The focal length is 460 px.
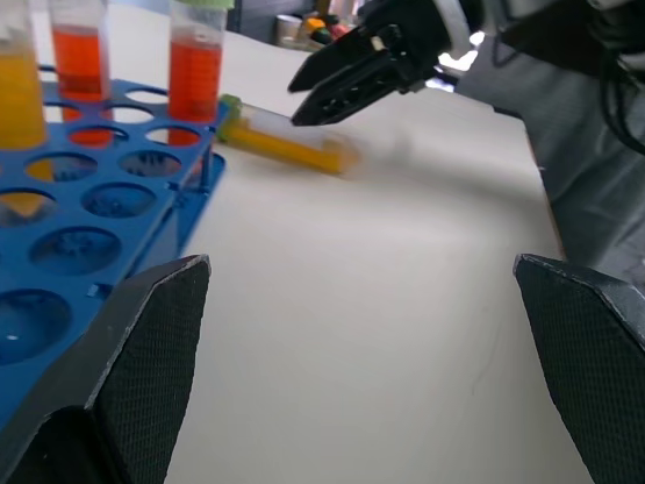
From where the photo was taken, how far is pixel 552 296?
0.286 feet

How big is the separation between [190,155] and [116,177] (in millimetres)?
41

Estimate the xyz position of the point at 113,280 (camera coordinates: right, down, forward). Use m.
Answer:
(-0.068, 0.013, 0.148)

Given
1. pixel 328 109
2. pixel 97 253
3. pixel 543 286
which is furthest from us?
pixel 328 109

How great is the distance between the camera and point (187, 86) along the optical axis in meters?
0.258

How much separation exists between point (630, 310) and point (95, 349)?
0.256 ft

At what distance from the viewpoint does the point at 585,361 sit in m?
0.076

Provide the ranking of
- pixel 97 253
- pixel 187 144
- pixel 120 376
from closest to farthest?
pixel 120 376 → pixel 97 253 → pixel 187 144

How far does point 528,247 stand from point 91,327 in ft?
1.003

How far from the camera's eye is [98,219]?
0.572 feet

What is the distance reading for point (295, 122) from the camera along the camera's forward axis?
337 millimetres

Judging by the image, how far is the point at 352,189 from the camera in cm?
33.5

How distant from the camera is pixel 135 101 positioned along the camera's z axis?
0.274m

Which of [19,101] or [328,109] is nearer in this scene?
[19,101]

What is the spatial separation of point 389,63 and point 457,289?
0.500ft

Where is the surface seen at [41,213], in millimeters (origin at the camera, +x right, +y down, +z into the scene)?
(-113, -11, 182)

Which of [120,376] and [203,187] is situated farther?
[203,187]

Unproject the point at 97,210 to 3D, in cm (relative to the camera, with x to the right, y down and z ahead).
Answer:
(-9.4, -1.3, 19.1)

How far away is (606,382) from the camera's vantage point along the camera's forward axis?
70 millimetres

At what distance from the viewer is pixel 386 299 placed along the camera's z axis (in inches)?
9.46

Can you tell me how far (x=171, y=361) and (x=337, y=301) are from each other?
0.514ft

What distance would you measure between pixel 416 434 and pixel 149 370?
0.137m

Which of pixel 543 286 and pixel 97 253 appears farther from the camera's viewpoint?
pixel 97 253
